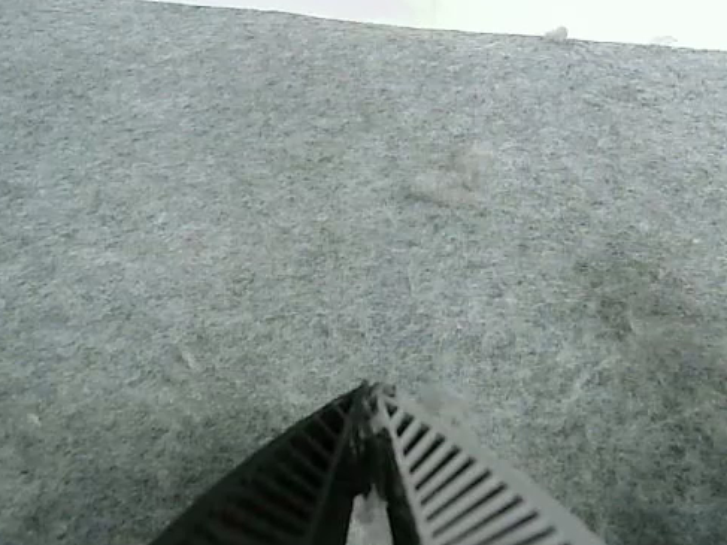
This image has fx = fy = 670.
In this photo, of pixel (350, 90) and pixel (620, 435), the more distant one is pixel (350, 90).
Pixel (439, 447) sits 10.8 cm from the camera.
From the lens, pixel (533, 236) is about 27.8 cm away.
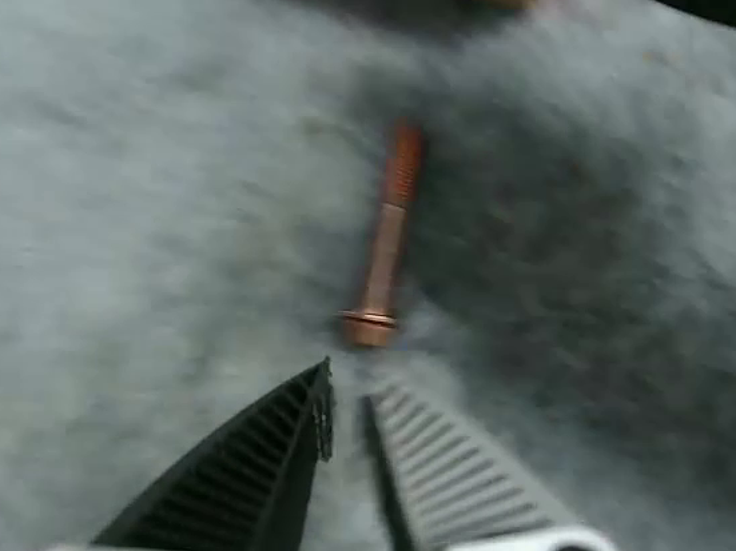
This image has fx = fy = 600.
In this photo, of pixel (185, 519) and pixel (138, 111), the more distant one is pixel (138, 111).
Pixel (210, 520) sits 8.6 cm from the camera.
From the lens, pixel (226, 24) is about 24.1 cm away.
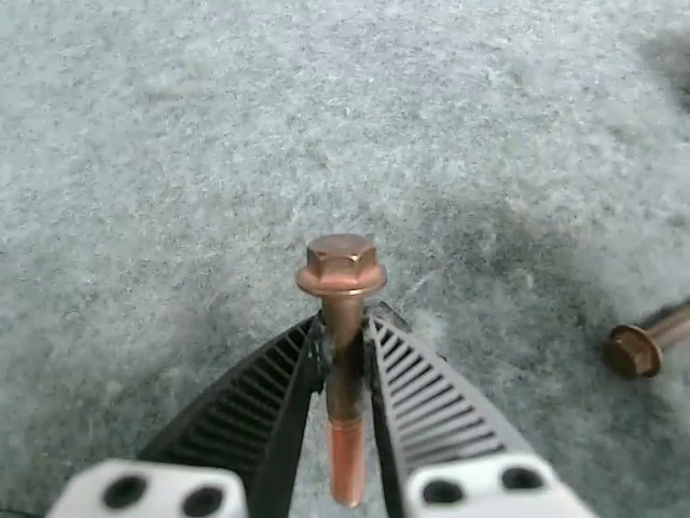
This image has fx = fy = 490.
In this photo, of pixel (575, 425) and pixel (469, 237), the more distant one is pixel (469, 237).
Pixel (77, 242) sits 22.0 cm from the camera.
From the lens, pixel (493, 215) is about 21.7 cm away.
